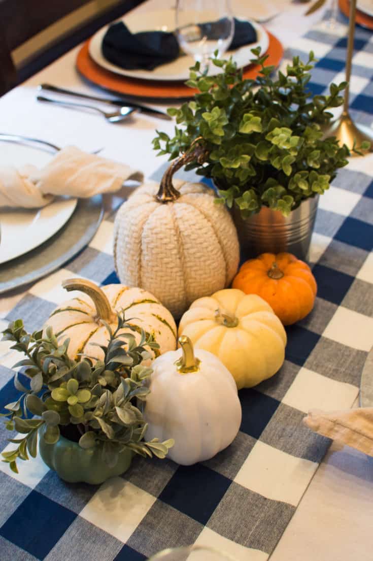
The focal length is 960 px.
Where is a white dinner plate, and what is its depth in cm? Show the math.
Position in the image: (178, 63)
Edge pixels: (89, 46), (266, 50)
Apparent span = √((266 − 89)² + (50 − 46)²) = 177 px
True span ≈ 27.4 cm
Depth = focal length × true span / apparent span = 960 × 27.4 / 177 = 148.6 cm
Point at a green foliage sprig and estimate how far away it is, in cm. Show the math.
Position in the image: (260, 135)
Edge pixels: (169, 108), (346, 164)
Apparent span = √((346 − 169)² + (164 − 108)²) = 186 px
True span ≈ 21.1 cm
Depth = focal length × true span / apparent span = 960 × 21.1 / 186 = 108.9 cm
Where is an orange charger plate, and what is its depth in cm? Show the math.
Position in the image: (157, 85)
Edge pixels: (86, 78), (278, 63)
Apparent span = √((278 − 86)² + (78 − 63)²) = 193 px
True span ≈ 29.0 cm
Depth = focal length × true span / apparent span = 960 × 29.0 / 193 = 144.2 cm
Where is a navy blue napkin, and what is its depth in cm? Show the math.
Position in the image: (155, 46)
Edge pixels: (102, 51), (255, 36)
Apparent span = √((255 − 102)² + (51 − 36)²) = 154 px
True span ≈ 23.4 cm
Depth = focal length × true span / apparent span = 960 × 23.4 / 154 = 145.9 cm
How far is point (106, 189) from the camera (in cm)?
125.7
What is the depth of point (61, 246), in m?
1.214
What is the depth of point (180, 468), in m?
0.990
